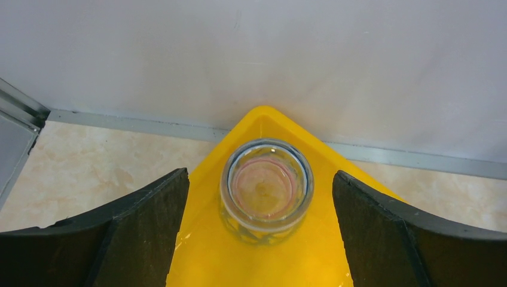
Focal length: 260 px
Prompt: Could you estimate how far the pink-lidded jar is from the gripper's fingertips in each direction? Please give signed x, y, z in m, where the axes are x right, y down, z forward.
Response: 0.007, 0.008, 0.035

